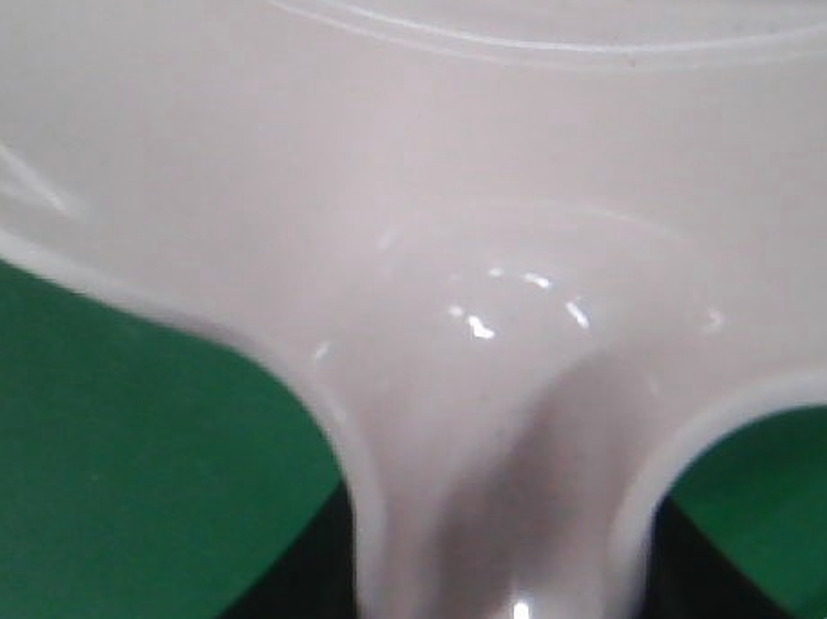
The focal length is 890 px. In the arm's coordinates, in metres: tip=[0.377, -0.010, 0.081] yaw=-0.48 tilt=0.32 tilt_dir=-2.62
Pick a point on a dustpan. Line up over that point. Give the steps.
Dustpan: at (520, 178)
Going straight down, the gripper lands at: (499, 523)
Error right in the picture ≈ -0.002 m
Error up in the picture ≈ 0.037 m
Picture right, in the arm's axes = (cos(yaw), sin(yaw)) = (cos(-0.48), sin(-0.48)) = (0.887, -0.462)
Picture up, in the arm's axes = (-sin(yaw), cos(yaw)) = (0.462, 0.887)
Move = error right × picture right + error up × picture up = -0.002 × (0.887, -0.462) + 0.037 × (0.462, 0.887) = (0.015, 0.034) m
New position = tip + move = (0.377, -0.010) + (0.015, 0.034) = (0.392, 0.024) m
Distance to move = √(0.015² + 0.034²) = 0.037 m
Lined up before the move (within 0.02 m)? 0.037 ≥ 0.02, so no
